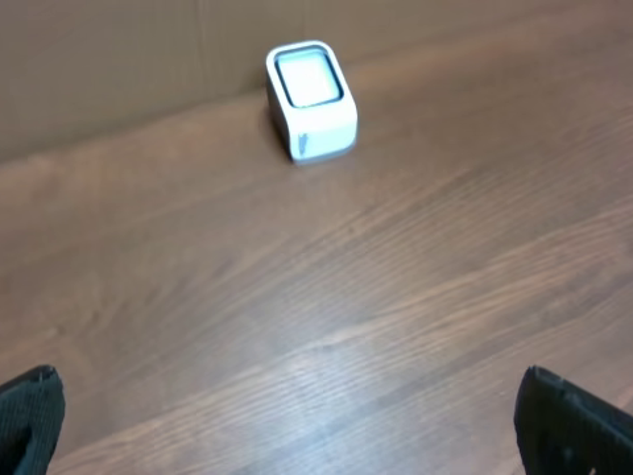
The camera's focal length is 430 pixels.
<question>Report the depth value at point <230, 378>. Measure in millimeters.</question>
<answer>Estimated at 392 mm.</answer>
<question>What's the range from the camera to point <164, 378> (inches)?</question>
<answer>The depth is 15 in.</answer>
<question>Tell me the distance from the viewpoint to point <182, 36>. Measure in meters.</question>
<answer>Roughly 0.52 m.</answer>
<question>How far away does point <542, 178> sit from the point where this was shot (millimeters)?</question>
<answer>Close to 565 mm.</answer>
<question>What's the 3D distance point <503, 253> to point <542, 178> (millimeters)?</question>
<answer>Best guess: 140 mm.</answer>
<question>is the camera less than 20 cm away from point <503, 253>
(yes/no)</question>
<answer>No</answer>
